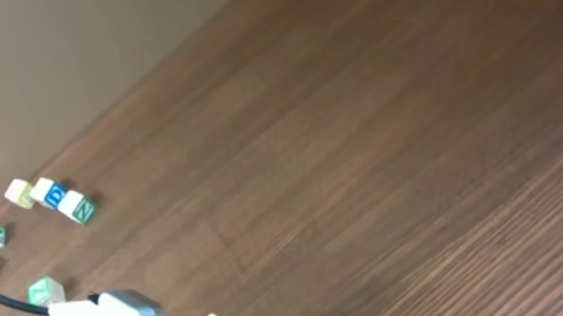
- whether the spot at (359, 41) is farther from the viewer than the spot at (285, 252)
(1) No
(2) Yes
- 2
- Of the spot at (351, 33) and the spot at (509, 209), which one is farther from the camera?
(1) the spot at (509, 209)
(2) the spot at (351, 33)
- 2
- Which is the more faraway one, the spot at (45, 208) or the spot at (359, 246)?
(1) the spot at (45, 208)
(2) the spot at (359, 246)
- 1
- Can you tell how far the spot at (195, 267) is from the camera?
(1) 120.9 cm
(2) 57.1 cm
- 2
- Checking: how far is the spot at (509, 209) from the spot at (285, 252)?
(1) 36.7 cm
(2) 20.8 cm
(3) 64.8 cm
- 2
